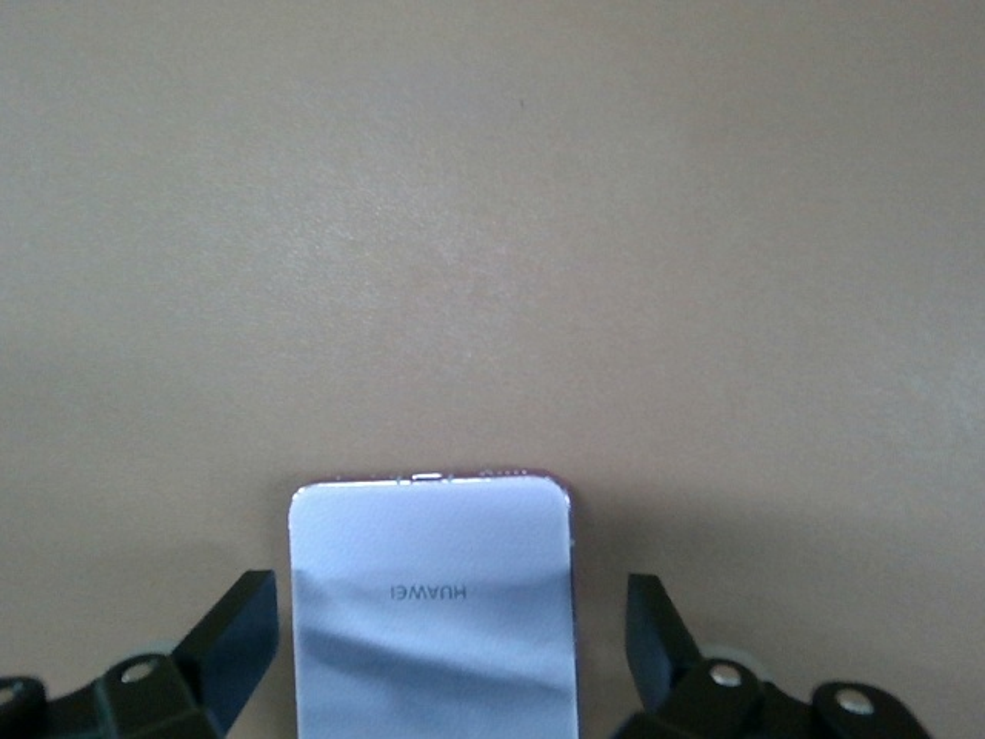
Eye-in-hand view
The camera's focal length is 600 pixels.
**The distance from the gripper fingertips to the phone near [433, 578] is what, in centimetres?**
It measures 1.3 centimetres.

